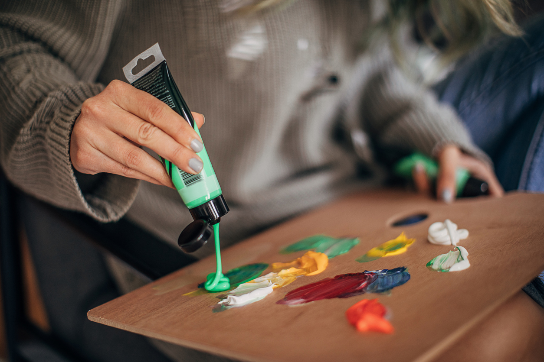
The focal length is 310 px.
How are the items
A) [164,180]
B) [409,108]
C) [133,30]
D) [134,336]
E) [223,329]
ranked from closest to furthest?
[223,329] → [164,180] → [133,30] → [134,336] → [409,108]

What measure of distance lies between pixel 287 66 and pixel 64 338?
27.9 inches

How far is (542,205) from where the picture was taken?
429 millimetres

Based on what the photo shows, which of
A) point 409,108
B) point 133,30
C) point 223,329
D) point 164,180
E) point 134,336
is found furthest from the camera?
point 409,108

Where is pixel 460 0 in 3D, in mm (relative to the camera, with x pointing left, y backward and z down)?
(-344, -574, -330)

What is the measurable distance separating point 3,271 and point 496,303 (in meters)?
0.84

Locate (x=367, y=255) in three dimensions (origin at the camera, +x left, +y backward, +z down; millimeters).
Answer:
(-115, -378, 90)

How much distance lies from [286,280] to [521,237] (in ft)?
0.86

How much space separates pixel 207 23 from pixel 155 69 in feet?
0.81

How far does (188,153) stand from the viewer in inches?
11.6

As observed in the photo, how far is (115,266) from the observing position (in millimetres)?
636

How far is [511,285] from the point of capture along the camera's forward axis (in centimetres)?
26

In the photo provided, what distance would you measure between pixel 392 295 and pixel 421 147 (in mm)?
516

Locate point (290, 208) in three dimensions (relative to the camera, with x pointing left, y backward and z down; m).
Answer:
(-0.04, -0.72, 0.06)

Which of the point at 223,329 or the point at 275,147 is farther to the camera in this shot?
the point at 275,147

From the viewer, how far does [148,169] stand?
315 mm

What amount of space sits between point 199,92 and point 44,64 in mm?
225

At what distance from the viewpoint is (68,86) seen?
37cm

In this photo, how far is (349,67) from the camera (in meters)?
0.73

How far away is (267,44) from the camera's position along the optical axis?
56cm

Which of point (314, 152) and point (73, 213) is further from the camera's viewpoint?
point (314, 152)

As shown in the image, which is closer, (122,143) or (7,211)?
(122,143)

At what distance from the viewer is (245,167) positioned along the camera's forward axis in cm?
64
